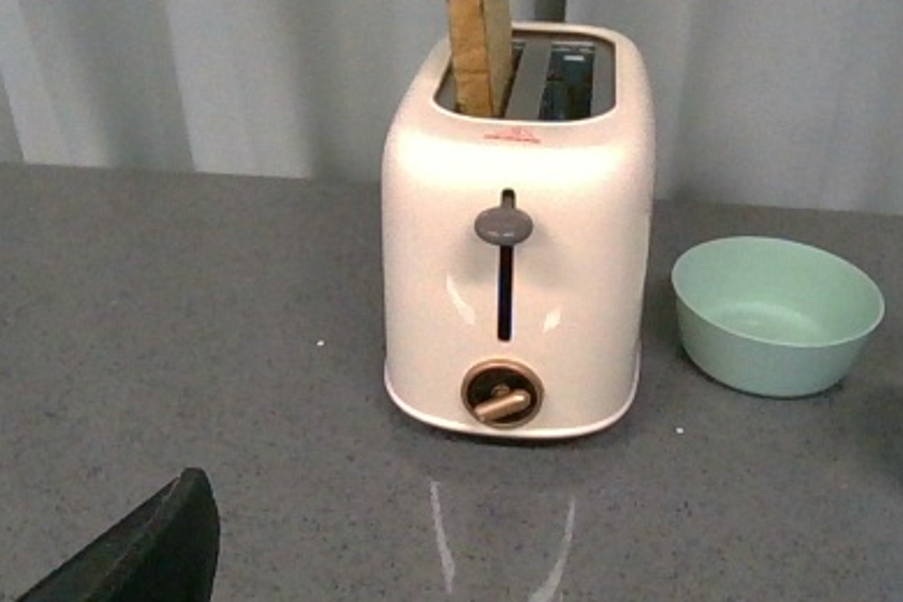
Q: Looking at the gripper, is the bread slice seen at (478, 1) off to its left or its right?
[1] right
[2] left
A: 2
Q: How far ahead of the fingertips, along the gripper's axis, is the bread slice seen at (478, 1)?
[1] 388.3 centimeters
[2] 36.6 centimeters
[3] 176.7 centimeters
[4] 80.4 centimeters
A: 2
